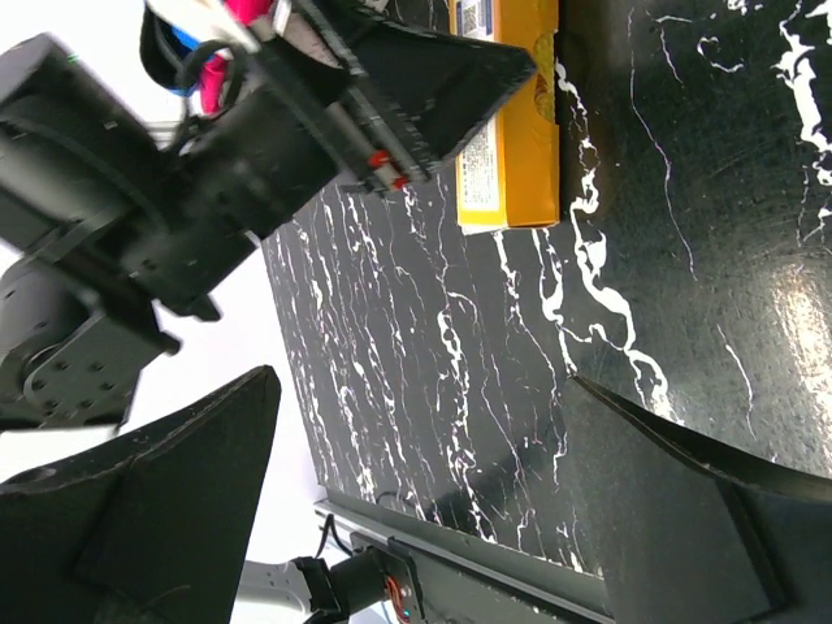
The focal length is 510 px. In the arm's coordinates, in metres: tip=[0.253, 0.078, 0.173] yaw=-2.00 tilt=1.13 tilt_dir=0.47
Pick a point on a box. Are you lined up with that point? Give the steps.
Box: pixel (507, 168)
Spot straight below the gripper: (725, 308)
Gap right in the picture ≈ -0.103 m
Gap up in the picture ≈ 0.062 m
Picture right, in the arm's axes = (cos(yaw), sin(yaw)) = (cos(-2.00), sin(-2.00)) = (-0.416, -0.909)
Picture up, in the arm's axes = (-sin(yaw), cos(yaw)) = (0.909, -0.416)
Move = gap right × picture right + gap up × picture up = -0.103 × (-0.416, -0.909) + 0.062 × (0.909, -0.416) = (0.099, 0.068) m
New position = tip + move = (0.253, 0.078) + (0.099, 0.068) = (0.352, 0.146) m
Distance to move = √(0.099² + 0.068²) = 0.120 m
Lined up (within 0.02 m)? 0.120 ≥ 0.02, so no
